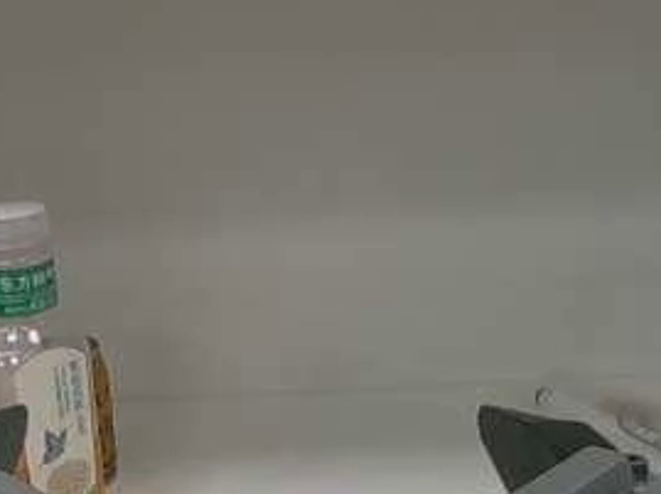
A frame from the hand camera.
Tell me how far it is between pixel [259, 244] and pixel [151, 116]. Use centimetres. 12.5
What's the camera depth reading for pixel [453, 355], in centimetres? 76.4
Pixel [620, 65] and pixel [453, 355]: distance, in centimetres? 24.5
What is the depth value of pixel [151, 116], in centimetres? 69.9
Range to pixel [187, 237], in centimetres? 72.5
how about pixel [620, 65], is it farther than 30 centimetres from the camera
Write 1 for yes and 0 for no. 1
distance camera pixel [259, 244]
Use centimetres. 73.1
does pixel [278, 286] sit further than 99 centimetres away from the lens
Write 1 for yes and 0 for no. 0
